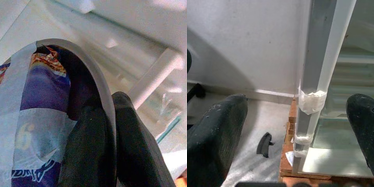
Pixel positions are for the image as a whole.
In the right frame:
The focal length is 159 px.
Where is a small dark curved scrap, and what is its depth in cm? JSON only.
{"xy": [264, 144], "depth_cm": 80.7}
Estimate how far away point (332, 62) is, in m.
0.149
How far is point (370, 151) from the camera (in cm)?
7.7
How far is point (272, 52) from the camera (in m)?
0.704
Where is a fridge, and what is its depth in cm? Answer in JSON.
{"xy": [325, 50], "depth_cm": 13.7}
